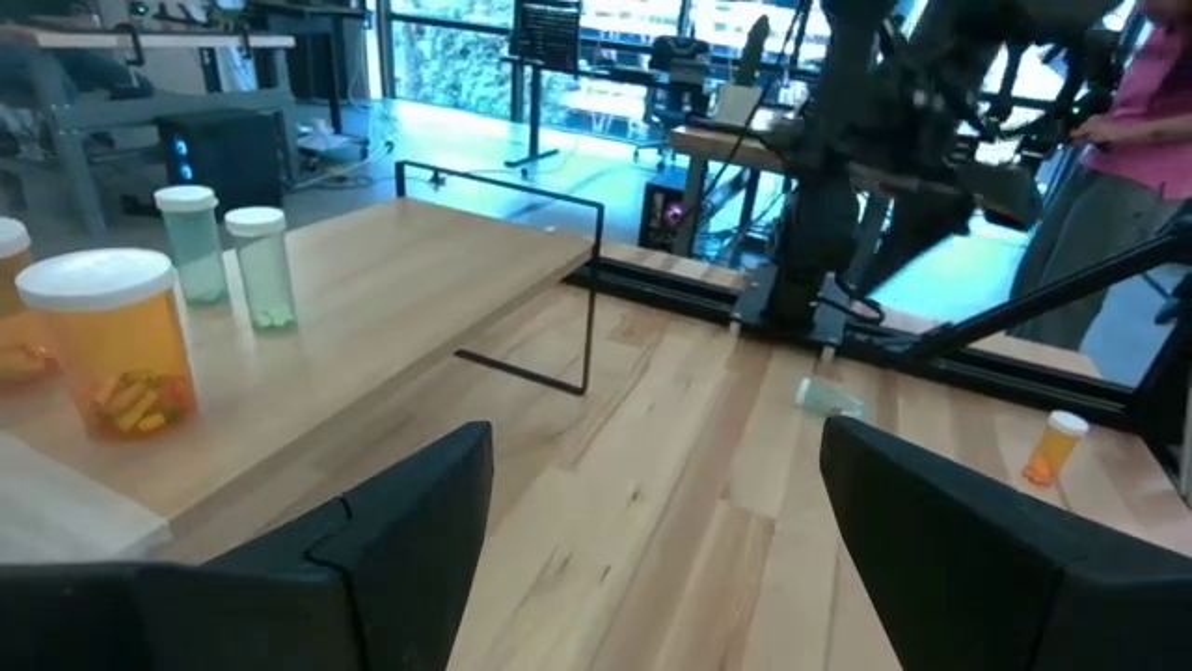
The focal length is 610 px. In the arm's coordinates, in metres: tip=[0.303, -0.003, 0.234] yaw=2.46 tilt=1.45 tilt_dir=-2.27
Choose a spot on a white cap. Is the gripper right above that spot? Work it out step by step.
White cap: at (101, 280)
Spot straight below the gripper: below the image
Offset right in the image: about -0.187 m
Offset up in the image: about 0.113 m
Image right, in the arm's axes = (cos(yaw), sin(yaw)) = (cos(2.46), sin(2.46)) = (-0.777, 0.630)
Image up, in the arm's axes = (-sin(yaw), cos(yaw)) = (-0.630, -0.777)
Move = offset right * image right + offset up * image up = -0.187 * (-0.777, 0.630) + 0.113 * (-0.630, -0.777) = (0.074, -0.206) m
New position = tip + move = (0.303, -0.003) + (0.074, -0.206) = (0.377, -0.209) m
Distance to move = sqrt(0.074^2 + (-0.206)^2) = 0.219 m
Lined up (within 0.02 m)? 0.219 >= 0.02, so no
